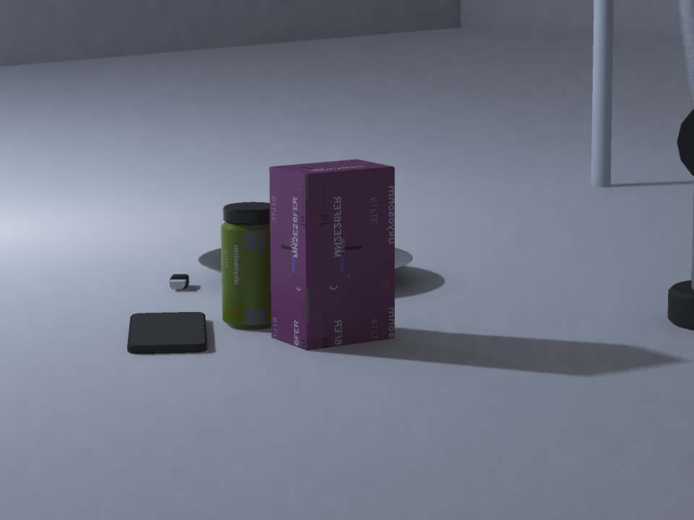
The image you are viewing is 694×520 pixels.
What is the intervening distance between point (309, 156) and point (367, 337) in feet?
4.58

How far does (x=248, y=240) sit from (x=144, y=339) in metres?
0.14

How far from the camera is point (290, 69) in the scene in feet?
16.25

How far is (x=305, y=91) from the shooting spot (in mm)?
4423

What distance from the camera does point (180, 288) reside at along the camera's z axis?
2235 mm

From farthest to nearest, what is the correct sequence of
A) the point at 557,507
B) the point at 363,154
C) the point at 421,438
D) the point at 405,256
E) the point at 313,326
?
the point at 363,154, the point at 405,256, the point at 313,326, the point at 421,438, the point at 557,507

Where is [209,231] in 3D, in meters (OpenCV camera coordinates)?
(-0.174, -0.036, 2.624)

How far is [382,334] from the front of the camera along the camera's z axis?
1988 millimetres

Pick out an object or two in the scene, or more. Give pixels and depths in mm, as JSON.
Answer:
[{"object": "box", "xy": [332, 253], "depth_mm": 1944}, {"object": "jar", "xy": [246, 266], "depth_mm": 2022}]

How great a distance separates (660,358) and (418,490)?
481 millimetres

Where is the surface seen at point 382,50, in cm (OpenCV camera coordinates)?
(9.5, -55.9, 552.9)

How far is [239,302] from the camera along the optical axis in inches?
79.94

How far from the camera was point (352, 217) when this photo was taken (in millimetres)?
1950

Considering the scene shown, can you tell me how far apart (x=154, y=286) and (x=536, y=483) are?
0.84 meters

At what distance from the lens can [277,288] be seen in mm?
1982

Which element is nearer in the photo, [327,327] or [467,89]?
[327,327]

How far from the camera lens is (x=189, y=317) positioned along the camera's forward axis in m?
2.06

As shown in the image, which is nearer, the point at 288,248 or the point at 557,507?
the point at 557,507
